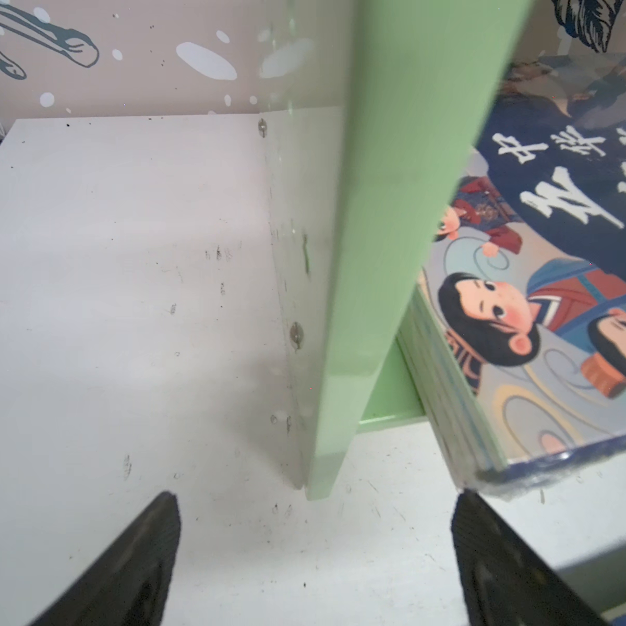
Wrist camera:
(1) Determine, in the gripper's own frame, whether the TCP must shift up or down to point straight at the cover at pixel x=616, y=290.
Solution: It's up in the gripper's frame.
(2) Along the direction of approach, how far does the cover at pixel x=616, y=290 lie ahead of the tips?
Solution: Estimated 3.7 cm.
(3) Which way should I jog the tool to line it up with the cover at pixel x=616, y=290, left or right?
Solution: Right, as far as I can tell.
